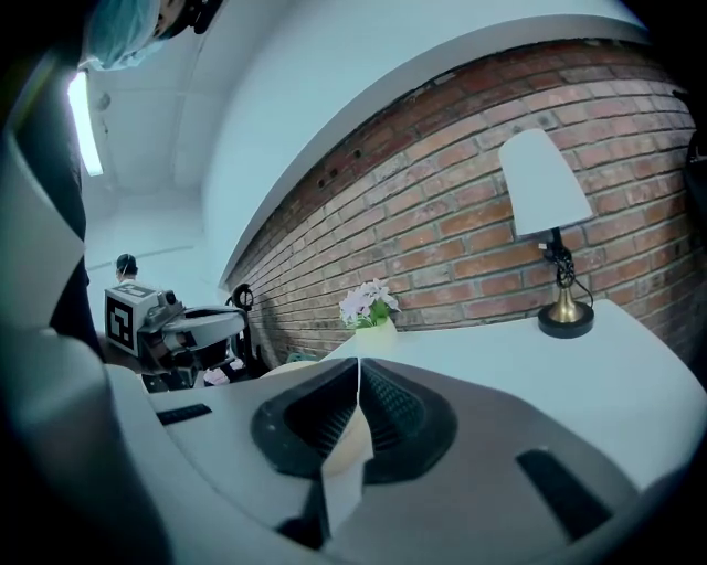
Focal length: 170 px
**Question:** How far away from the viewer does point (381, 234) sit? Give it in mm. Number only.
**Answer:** 521

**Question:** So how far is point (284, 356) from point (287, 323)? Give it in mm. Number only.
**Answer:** 462

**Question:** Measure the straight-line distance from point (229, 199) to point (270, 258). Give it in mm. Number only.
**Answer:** 589

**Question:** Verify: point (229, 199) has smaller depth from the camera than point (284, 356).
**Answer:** yes

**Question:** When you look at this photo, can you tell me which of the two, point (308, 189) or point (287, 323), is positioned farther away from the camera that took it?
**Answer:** point (287, 323)

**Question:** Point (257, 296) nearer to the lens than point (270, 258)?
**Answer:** no

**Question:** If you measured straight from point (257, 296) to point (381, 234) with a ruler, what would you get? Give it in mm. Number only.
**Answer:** 1298

